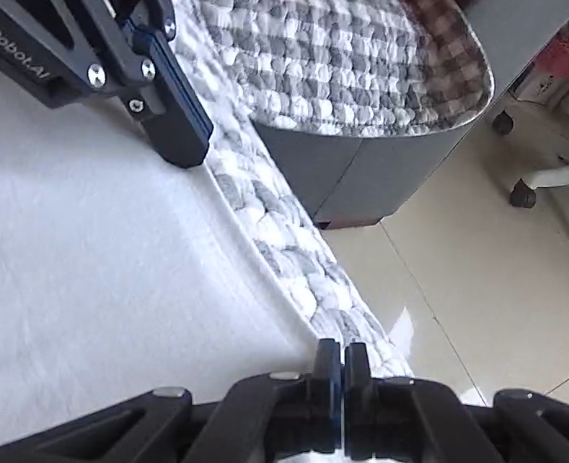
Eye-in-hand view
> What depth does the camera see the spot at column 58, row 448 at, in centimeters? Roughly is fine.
Close to 7cm.
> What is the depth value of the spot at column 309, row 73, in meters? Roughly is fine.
Maybe 0.43m.
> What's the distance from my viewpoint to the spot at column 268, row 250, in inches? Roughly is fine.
It's about 8in away.
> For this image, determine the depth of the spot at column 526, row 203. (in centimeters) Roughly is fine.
The depth is 116cm.
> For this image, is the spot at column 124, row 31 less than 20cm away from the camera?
Yes
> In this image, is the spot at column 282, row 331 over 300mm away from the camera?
No
